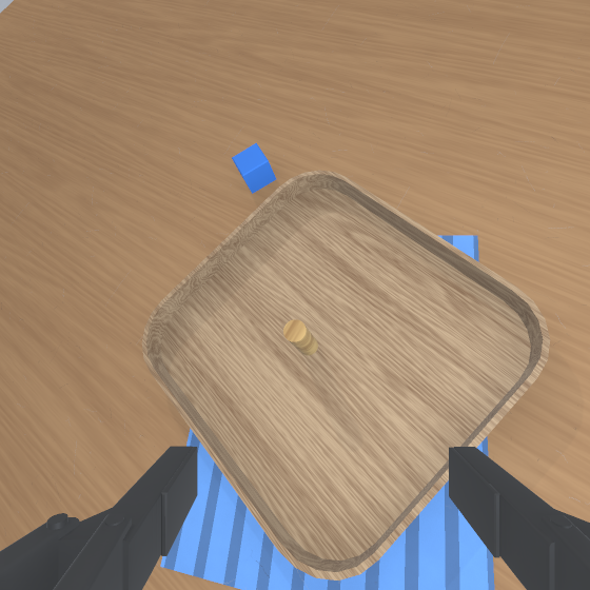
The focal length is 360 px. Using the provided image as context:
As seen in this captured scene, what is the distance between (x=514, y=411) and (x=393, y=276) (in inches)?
6.22

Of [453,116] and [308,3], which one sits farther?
[308,3]

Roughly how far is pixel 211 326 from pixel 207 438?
0.12 metres

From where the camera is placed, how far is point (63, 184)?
54.9cm

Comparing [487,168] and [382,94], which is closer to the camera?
[487,168]

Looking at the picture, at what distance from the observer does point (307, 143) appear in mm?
460

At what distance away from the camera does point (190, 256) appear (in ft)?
1.45

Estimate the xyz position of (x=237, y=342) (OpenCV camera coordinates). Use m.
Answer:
(-0.061, 0.051, 0.379)

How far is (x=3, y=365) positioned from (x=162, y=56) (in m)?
0.54

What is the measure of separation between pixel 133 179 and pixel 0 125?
1.196 ft

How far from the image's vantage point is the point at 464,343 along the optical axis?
12.78 inches

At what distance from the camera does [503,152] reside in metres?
0.39

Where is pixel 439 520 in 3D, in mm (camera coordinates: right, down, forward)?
(116, 181, 285)

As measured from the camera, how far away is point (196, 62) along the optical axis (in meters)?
0.58

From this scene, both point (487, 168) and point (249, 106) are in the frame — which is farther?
point (249, 106)

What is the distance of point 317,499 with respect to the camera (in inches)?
12.13

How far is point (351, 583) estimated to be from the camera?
11.19 inches
